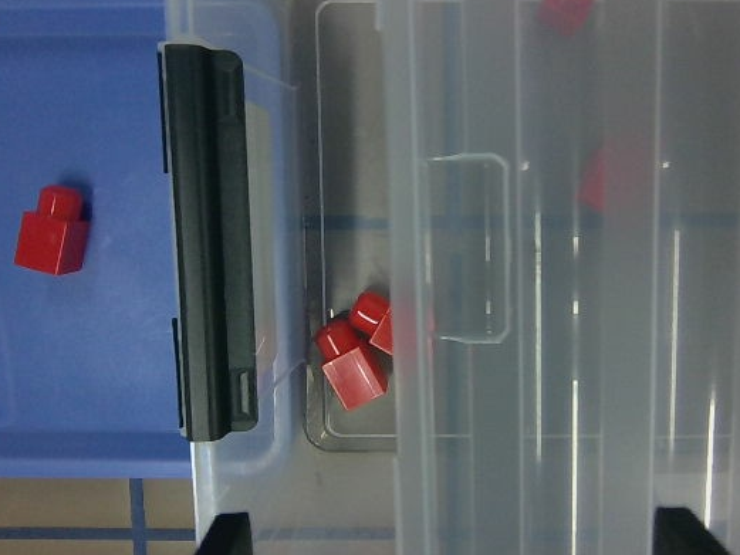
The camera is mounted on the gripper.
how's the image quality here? it's a bit soft and grainy, with some glare on the clear plastic.
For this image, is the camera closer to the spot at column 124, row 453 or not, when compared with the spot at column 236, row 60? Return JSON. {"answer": false}
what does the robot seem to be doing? sorting or moving parts between bins
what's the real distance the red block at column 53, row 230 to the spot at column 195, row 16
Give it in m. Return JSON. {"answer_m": 0.230}
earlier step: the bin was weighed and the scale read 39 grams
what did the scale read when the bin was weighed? 39 grams
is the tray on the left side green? no, it's blue
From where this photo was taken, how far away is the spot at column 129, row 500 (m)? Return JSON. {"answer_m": 0.499}
